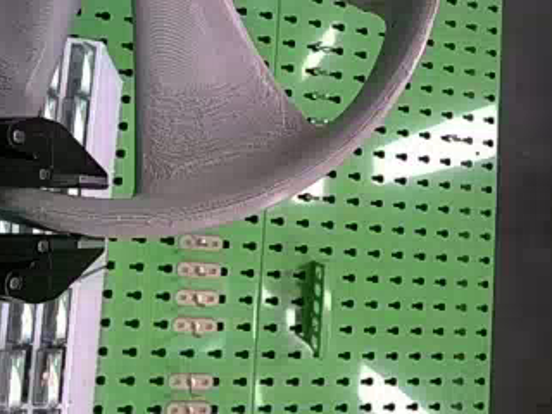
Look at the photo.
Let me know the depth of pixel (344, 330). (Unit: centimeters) Looks like 73.0 cm.
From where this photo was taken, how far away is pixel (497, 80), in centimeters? 82.9 cm from the camera.
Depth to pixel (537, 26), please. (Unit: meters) It's about 0.933 m away.
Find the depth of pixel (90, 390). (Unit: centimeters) Approximately 59.0 cm.
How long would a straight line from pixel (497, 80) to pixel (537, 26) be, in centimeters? I get 24.6 cm.
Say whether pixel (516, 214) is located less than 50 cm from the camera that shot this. no
